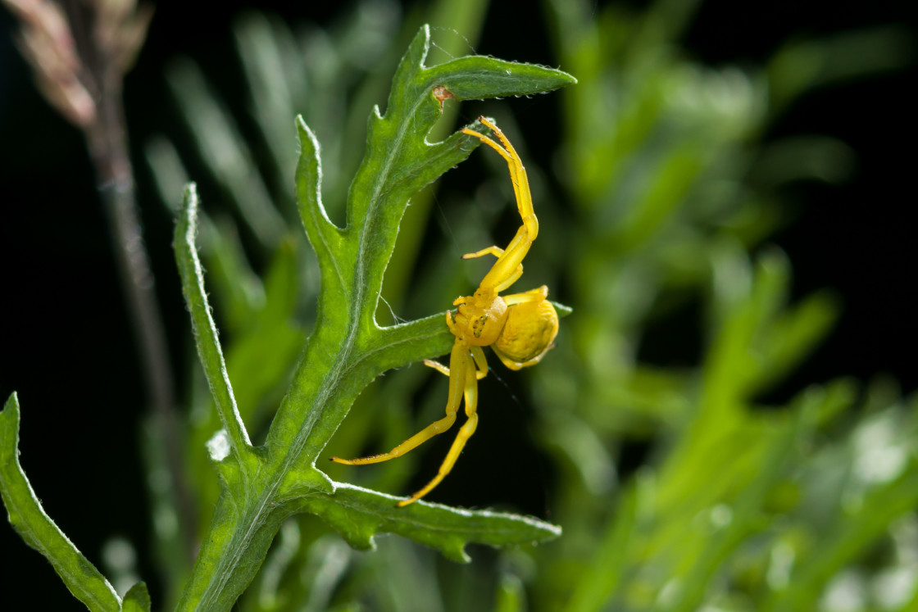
(1) How far is the spot at (402, 112) to the yellow crab spider at (488, 326)? Use millimetres.
Solution: Roughly 19 millimetres.
(2) I want to know how far the spot at (733, 340) is from the camera. Use millimetres.
Solution: Roughly 85 millimetres.
(3) Say the depth of the yellow crab spider. Use millimetres.
Solution: Roughly 68 millimetres.
